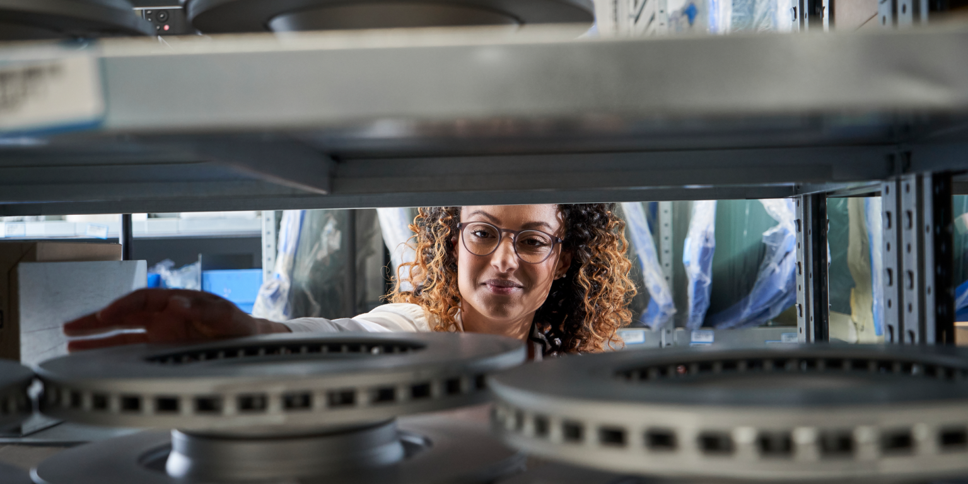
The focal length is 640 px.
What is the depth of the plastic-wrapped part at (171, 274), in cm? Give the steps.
Edges: (148, 271), (201, 273)
Physical span: about 24.9 cm
Apparent span = sqrt((201 - 148)^2 + (273 - 271)^2) = 53 px
Depth = focal length * physical span / apparent span = 640 * 24.9 / 53 = 300.7 cm
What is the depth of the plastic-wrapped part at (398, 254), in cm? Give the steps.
Edges: (393, 207), (402, 290)
Physical span: about 34.5 cm
Apparent span = sqrt((402 - 393)^2 + (290 - 207)^2) = 83 px
Depth = focal length * physical span / apparent span = 640 * 34.5 / 83 = 266.0 cm
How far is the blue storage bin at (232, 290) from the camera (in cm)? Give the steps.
Edges: (201, 283), (262, 283)
Physical span: about 27.8 cm
Apparent span = 262 - 201 = 61 px
Depth = focal length * physical span / apparent span = 640 * 27.8 / 61 = 291.7 cm
